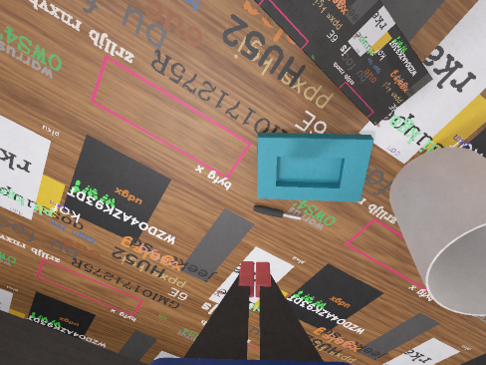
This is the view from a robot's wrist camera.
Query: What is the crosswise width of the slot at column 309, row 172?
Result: 3 cm.
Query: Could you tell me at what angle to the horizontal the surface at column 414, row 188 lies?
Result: 87°.
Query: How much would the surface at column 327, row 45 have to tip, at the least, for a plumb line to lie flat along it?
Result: 75°.
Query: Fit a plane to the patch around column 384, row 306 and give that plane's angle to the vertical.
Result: 90°.
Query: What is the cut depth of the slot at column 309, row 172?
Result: 1 cm.
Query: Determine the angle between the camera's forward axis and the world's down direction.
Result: 33°.
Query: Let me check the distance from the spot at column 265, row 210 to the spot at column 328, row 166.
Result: 7 cm.
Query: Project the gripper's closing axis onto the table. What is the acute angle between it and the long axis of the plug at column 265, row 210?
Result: 12°.
